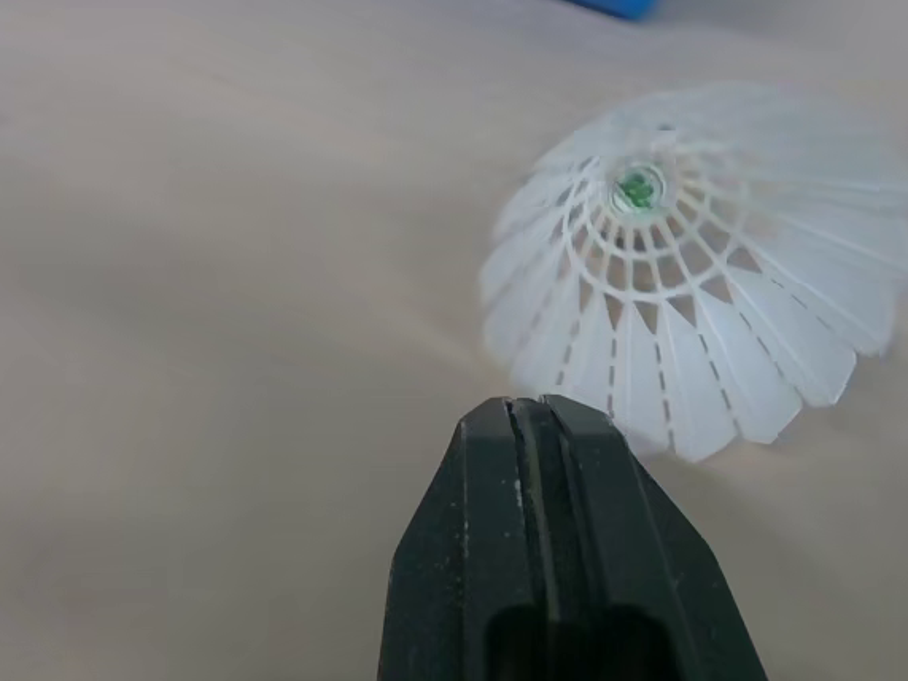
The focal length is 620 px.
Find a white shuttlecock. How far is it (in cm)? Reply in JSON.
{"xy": [697, 268], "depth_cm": 13.0}
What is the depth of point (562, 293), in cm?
12.6
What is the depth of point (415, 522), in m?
0.068
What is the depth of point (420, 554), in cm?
6.4
